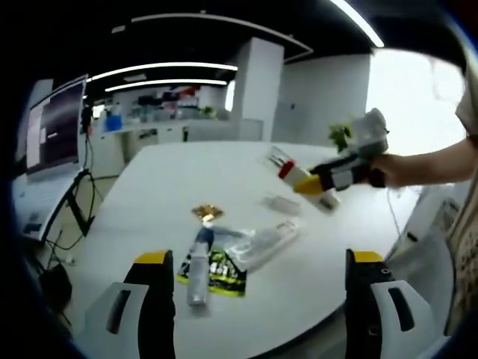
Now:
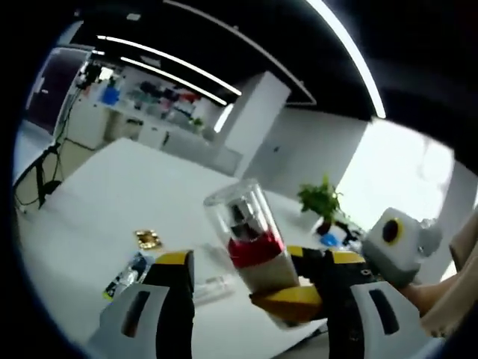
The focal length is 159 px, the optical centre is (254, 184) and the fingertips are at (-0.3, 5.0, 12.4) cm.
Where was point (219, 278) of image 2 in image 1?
[288, 222]
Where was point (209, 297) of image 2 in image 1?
[283, 242]
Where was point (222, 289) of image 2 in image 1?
[295, 232]
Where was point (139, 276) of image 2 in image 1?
[210, 245]
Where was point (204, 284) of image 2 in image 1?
[275, 230]
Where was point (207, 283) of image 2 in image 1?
[278, 229]
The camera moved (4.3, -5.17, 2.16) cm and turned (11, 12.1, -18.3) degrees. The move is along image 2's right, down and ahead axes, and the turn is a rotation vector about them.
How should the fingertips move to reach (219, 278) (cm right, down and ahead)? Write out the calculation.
Same point in image 1: (288, 222)
Lens distortion: too large to triangulate
Depth by eye ≈ 29.5 cm
Right of the camera ≈ -7.5 cm
Down from the camera ≈ 20.4 cm
Offset = (right, down, depth) - fingertips = (-7.5, 20.4, 29.5) - (-0.3, 5.0, 12.4) = (-7.2, 15.4, 17.1) cm
Would the fingertips close on that exact spot? no
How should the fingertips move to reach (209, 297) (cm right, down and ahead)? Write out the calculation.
Same point in image 1: (283, 242)
Lens distortion: too large to triangulate
Depth by eye ≈ 26.1 cm
Right of the camera ≈ -9.4 cm
Down from the camera ≈ 23.6 cm
Offset = (right, down, depth) - fingertips = (-9.4, 23.6, 26.1) - (-0.3, 5.0, 12.4) = (-9.1, 18.6, 13.7) cm
Would the fingertips close on that exact spot? no
